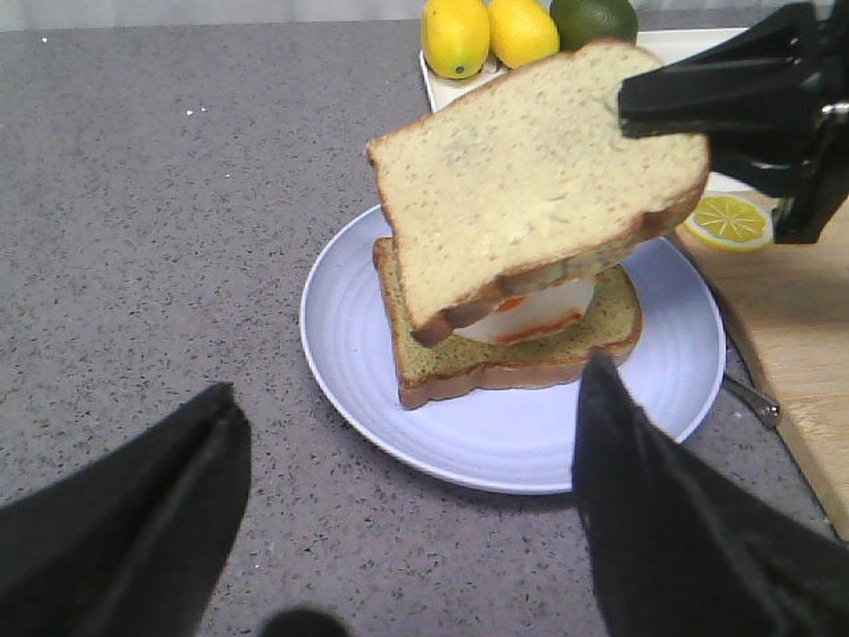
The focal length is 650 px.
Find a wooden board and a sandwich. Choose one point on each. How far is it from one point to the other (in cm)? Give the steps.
Wooden board: at (783, 295), depth ~ 38.1 cm
Sandwich: at (518, 193), depth ~ 28.2 cm
Difference across the image ~ 17.4 cm
Depth difference = 38.1 - 28.2 = 9.9 cm
Distance = sqrt(difference across the image**2 + depth difference**2) = sqrt(17.4**2 + 9.9**2) = 20.0 cm
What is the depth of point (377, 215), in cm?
41.3
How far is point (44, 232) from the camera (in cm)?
43.9
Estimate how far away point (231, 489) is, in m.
0.102
